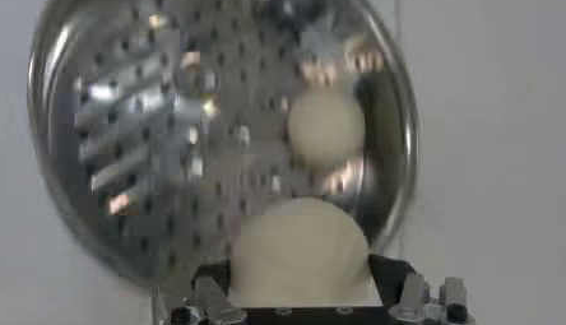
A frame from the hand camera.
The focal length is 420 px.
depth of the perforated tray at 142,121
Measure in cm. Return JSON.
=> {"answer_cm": 33.7}
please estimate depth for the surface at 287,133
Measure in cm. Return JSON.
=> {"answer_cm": 38.2}
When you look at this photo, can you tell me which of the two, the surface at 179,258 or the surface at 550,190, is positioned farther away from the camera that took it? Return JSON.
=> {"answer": "surface at 550,190"}
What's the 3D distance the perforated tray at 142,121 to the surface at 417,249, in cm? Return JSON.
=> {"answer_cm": 43.5}
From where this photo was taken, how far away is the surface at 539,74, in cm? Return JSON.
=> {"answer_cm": 47.9}
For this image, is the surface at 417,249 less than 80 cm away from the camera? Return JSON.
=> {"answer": true}
